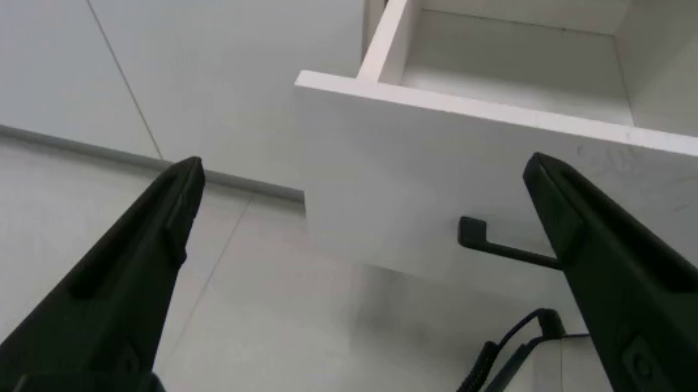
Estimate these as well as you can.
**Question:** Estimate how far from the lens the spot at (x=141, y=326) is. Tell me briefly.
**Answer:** 3.4 inches, roughly.

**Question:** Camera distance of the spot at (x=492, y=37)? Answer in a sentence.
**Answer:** That's 24.6 inches.

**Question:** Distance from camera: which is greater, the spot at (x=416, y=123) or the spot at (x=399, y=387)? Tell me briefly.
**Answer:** the spot at (x=399, y=387)

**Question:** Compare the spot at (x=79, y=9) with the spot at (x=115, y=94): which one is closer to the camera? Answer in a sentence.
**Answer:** The closer one is the spot at (x=79, y=9).

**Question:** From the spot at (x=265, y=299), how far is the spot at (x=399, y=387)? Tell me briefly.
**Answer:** About 10.0 inches.

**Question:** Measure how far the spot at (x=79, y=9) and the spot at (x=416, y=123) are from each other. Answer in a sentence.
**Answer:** The distance is about 22.2 inches.

